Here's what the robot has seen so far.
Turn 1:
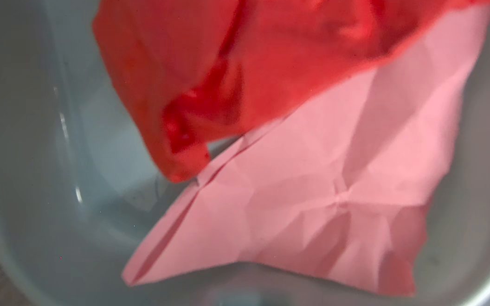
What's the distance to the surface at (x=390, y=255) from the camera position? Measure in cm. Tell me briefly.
7.9 centimetres, roughly.
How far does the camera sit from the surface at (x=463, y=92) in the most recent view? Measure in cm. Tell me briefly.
7.7 centimetres or so.
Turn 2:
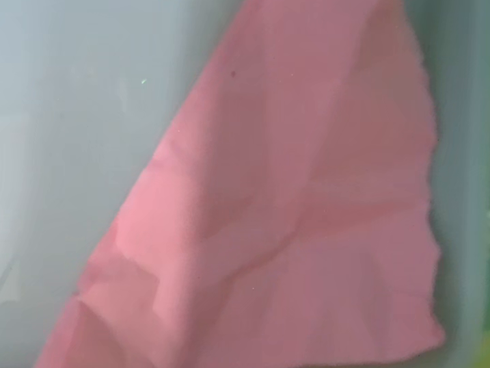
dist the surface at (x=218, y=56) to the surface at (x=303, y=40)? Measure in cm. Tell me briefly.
1.6 centimetres or so.
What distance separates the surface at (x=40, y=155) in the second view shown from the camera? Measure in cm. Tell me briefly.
Its depth is about 8.8 centimetres.
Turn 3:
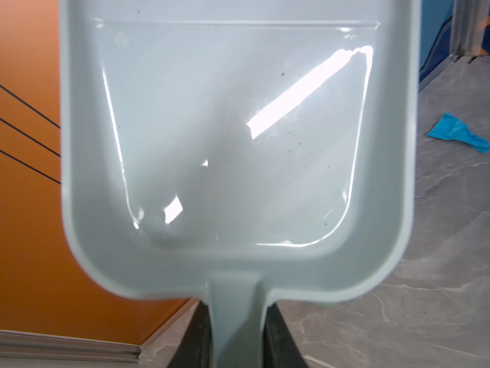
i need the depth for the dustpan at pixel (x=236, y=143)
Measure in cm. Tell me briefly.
Depth: 10.1 centimetres.
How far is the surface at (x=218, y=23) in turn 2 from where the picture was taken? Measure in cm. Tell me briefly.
Roughly 9.9 centimetres from the viewpoint.
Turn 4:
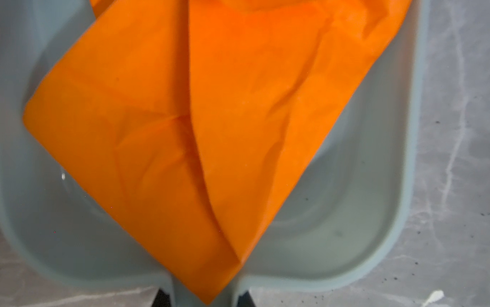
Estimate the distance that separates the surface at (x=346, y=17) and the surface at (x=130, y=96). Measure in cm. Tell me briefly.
Approximately 6.4 centimetres.
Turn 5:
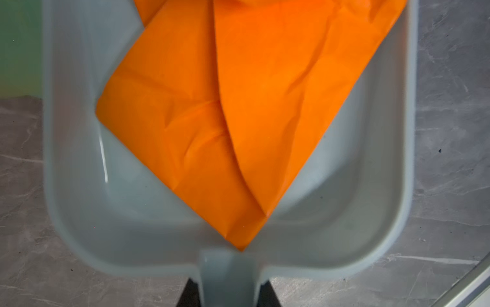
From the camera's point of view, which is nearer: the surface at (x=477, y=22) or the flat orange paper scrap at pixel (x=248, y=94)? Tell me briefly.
The flat orange paper scrap at pixel (x=248, y=94), by the look of it.
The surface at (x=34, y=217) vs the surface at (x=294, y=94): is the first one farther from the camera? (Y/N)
Y
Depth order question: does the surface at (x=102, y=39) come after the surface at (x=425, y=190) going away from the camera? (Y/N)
N
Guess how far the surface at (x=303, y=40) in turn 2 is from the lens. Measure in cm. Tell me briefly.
Around 10.1 centimetres.
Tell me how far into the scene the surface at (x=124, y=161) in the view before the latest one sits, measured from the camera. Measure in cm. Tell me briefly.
Looks like 6.5 centimetres.
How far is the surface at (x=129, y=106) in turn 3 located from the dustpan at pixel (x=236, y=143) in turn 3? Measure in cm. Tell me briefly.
Looks like 5.2 centimetres.
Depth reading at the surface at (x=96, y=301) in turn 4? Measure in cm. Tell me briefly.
It's about 10.3 centimetres away.
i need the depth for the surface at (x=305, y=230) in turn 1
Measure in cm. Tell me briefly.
Looks like 8.5 centimetres.
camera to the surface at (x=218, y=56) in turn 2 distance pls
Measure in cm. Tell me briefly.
About 9.8 centimetres.
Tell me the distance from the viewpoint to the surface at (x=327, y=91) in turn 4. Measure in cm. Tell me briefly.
Approximately 7.6 centimetres.
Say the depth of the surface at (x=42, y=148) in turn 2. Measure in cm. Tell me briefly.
Depth: 8.8 centimetres.
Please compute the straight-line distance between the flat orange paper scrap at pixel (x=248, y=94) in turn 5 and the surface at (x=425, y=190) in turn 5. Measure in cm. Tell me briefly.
Somewhere around 38.3 centimetres.
